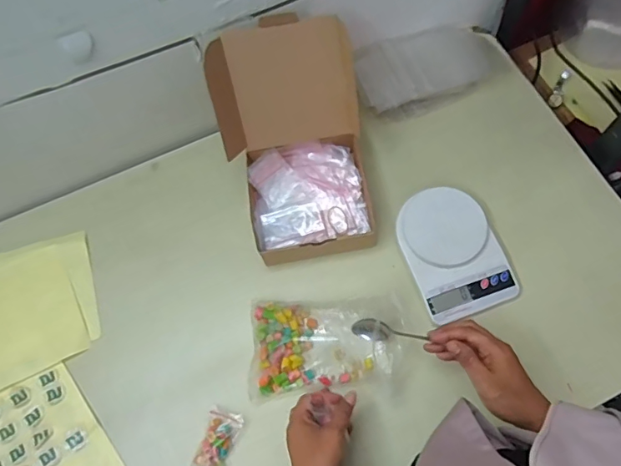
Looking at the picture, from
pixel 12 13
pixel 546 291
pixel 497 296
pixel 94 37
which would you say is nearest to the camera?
pixel 12 13

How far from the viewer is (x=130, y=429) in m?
0.63

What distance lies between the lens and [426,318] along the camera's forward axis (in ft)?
2.10

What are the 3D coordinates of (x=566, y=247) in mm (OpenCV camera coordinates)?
(395, 22, 719)

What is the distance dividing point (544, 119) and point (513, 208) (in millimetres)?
147

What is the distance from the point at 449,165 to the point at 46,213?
626 mm

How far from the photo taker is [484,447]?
1.091 ft

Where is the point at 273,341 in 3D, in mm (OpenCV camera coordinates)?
(-47, 143, 639)

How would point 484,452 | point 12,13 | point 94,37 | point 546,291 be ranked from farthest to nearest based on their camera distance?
point 546,291
point 94,37
point 12,13
point 484,452

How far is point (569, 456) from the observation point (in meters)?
0.27

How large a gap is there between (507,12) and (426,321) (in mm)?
542

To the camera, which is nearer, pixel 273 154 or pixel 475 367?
pixel 475 367

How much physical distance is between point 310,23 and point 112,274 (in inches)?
17.09

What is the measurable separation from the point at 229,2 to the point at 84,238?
38.8cm

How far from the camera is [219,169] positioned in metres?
0.75

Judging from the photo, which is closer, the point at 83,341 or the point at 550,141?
the point at 83,341

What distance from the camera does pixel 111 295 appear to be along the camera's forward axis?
0.69 m

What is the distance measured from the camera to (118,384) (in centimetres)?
64.6

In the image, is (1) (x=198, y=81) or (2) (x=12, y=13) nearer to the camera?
(2) (x=12, y=13)

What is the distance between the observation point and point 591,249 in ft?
2.30

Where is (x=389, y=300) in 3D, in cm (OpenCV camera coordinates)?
(10.5, 8.8, 62.6)

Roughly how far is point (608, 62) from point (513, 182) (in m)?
0.32

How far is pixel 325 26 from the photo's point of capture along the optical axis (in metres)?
0.60
